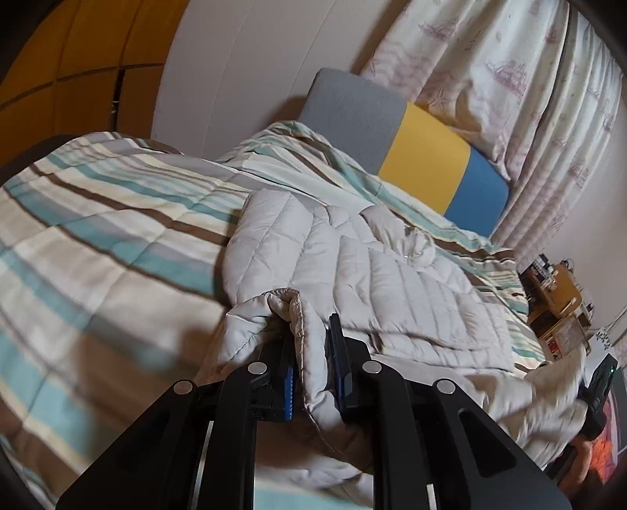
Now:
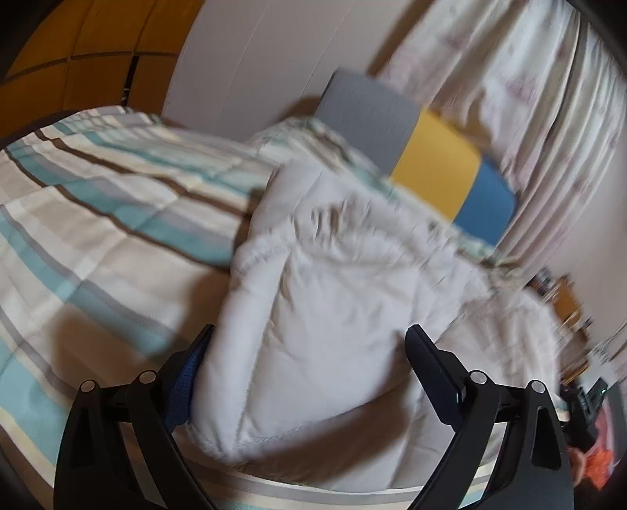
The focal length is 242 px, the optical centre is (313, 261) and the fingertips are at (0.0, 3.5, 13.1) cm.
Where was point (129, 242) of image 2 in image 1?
[128, 276]
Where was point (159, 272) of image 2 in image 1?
[154, 301]
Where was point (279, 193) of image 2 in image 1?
[249, 225]
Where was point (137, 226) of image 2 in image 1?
[132, 261]
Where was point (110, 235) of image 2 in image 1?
[111, 271]
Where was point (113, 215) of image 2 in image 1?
[111, 251]
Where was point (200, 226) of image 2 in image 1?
[185, 256]
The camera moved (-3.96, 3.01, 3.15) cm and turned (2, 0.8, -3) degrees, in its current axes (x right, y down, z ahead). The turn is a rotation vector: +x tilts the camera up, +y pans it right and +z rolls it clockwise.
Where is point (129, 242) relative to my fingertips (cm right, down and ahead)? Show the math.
Same point in image 1: (128, 276)
Lens distortion: too large to triangulate
Depth by eye ≈ 16.9 cm
Right of the camera ≈ -16.4 cm
Down from the camera ≈ -1.7 cm
From the fingertips = (right, down, depth) - fingertips = (-16.4, -1.7, 16.9) - (0.0, 3.5, 13.1) = (-16.4, -5.2, 3.8) cm
Between the fingers? no
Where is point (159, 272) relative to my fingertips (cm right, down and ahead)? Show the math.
Same point in image 1: (154, 301)
Lens distortion: too large to triangulate
Depth by eye ≈ 16.5 cm
Right of the camera ≈ -12.4 cm
Down from the camera ≈ 0.9 cm
From the fingertips = (right, down, depth) - fingertips = (-12.4, 0.9, 16.5) - (0.0, 3.5, 13.1) = (-12.4, -2.6, 3.4) cm
Between the fingers? no
